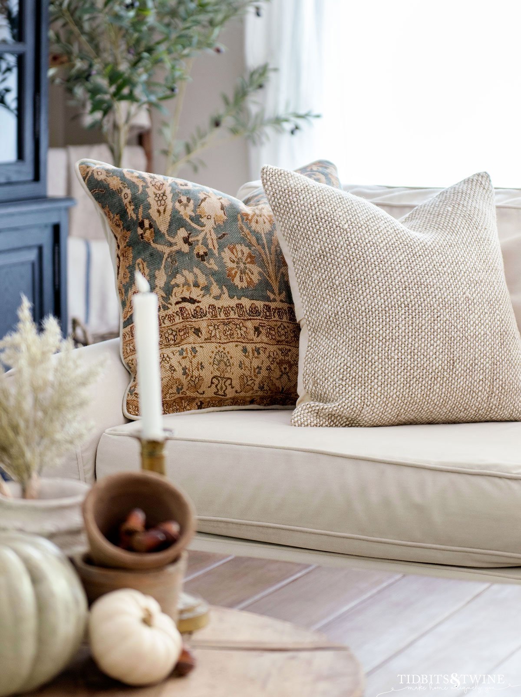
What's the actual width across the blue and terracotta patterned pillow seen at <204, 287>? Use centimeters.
roughly 48.9 centimeters
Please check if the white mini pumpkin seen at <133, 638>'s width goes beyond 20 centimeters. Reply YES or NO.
NO
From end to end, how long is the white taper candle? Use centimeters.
It's about 16.0 centimeters long.
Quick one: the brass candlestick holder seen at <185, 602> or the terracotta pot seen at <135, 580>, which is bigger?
The brass candlestick holder is physically larger.
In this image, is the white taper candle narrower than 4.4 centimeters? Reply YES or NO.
YES
